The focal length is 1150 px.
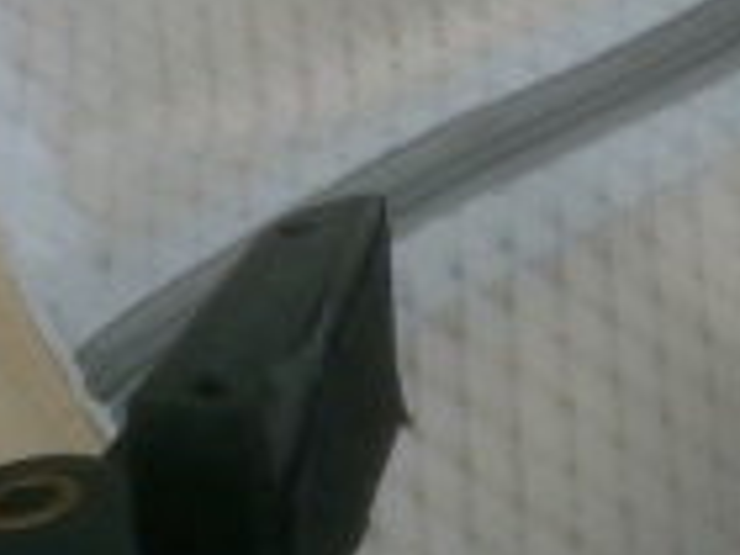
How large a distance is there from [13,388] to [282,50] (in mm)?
56

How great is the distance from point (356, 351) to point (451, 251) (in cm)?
6.3

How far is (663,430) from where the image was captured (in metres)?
0.137

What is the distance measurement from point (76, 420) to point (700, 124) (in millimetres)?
88

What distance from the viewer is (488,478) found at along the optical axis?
5.54 inches

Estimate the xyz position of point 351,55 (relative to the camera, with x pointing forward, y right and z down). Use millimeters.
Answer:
(160, -2, -31)

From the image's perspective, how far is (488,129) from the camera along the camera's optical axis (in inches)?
6.01

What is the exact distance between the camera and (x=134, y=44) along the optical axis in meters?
0.168

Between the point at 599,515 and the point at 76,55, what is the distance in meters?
0.096

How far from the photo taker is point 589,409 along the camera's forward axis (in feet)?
0.459

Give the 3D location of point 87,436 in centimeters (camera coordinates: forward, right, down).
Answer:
(15.3, -3.4, 1.9)

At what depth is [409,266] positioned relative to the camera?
150 mm

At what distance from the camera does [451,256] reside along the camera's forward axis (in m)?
0.149

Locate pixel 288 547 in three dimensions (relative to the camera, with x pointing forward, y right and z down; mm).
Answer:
(71, -4, 16)

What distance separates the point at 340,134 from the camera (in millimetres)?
157

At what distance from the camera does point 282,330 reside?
0.079 metres
